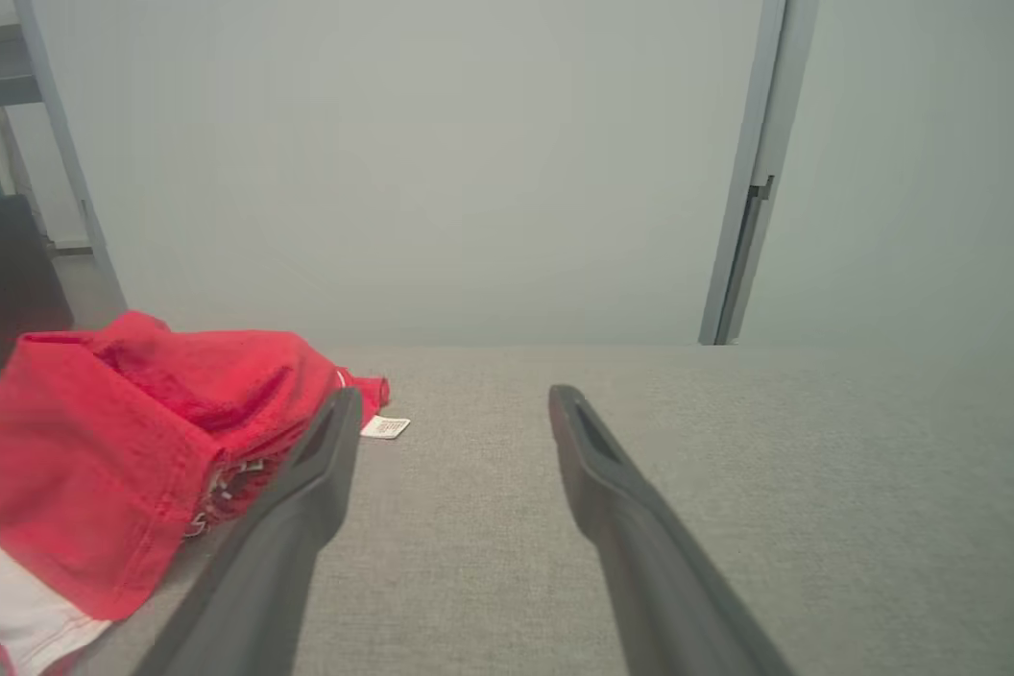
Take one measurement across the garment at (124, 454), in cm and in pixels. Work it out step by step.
True span ≈ 12.9 cm
Opposite edges: (27, 335), (189, 533)
Span in the image = √((189 - 27)² + (533 - 335)²) = 256 px
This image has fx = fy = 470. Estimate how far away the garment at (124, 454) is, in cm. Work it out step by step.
Depth = focal length × true span / span in the image = 470 × 12.9 / 256 = 23.7 cm
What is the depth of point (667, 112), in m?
0.62
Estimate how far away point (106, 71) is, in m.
0.61
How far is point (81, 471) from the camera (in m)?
0.23
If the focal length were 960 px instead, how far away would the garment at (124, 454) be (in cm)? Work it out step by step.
Depth = focal length × true span / span in the image = 960 × 12.9 / 256 = 48.4 cm
